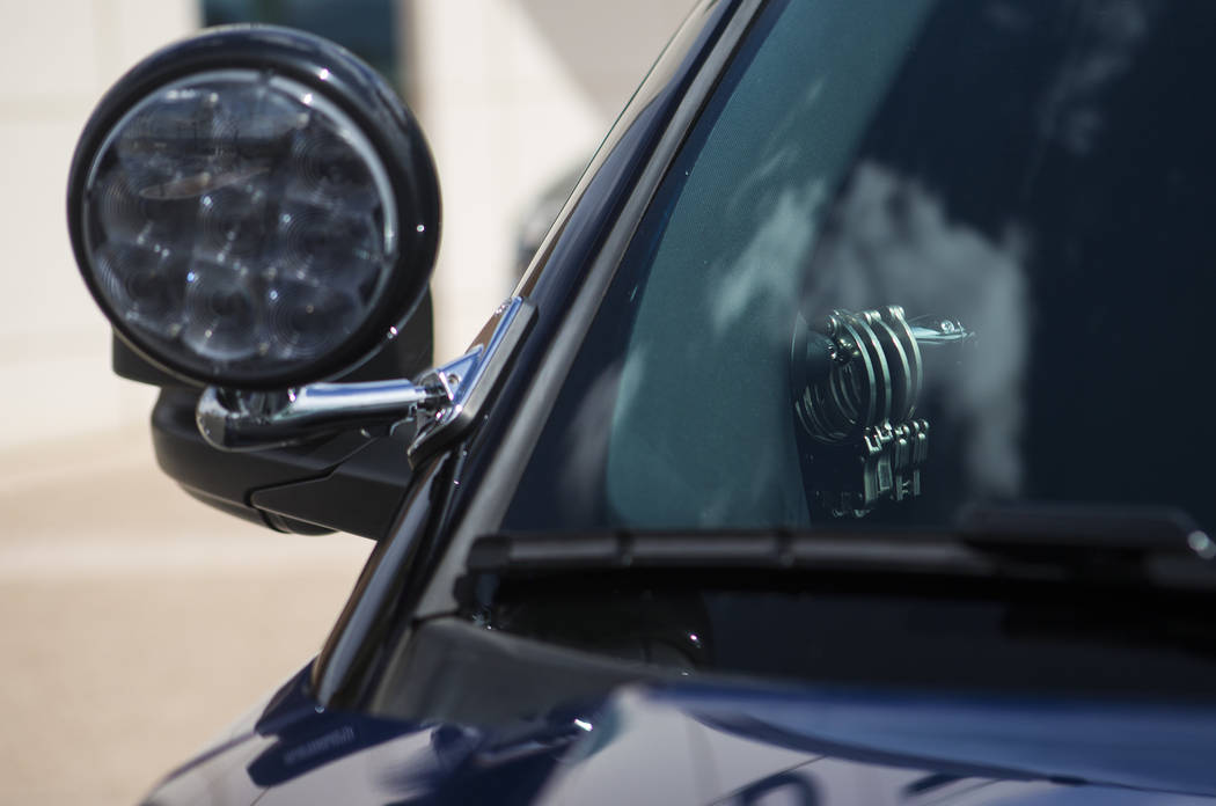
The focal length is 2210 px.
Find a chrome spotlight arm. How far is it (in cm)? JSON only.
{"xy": [358, 397], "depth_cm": 99.3}
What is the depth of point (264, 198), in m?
0.96
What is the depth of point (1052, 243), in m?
0.93
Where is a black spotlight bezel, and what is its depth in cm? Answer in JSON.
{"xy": [351, 101], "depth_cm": 93.6}
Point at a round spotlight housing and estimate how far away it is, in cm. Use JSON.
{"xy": [254, 209], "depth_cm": 96.6}
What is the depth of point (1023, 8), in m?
1.00
